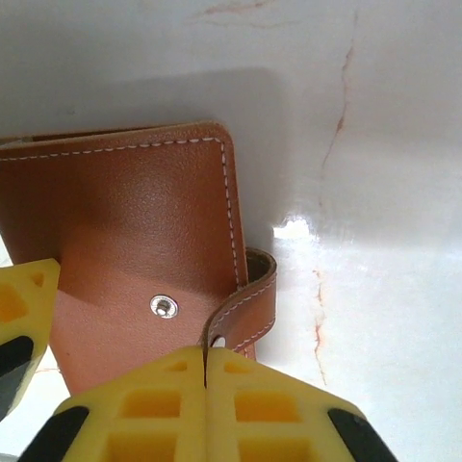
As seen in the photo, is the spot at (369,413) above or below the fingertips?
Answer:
below
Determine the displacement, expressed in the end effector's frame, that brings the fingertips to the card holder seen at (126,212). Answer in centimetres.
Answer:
left by 2 cm; up by 3 cm; forward by 2 cm
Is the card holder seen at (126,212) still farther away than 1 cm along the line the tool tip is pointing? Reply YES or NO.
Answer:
YES
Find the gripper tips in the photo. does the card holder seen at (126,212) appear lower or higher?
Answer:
higher
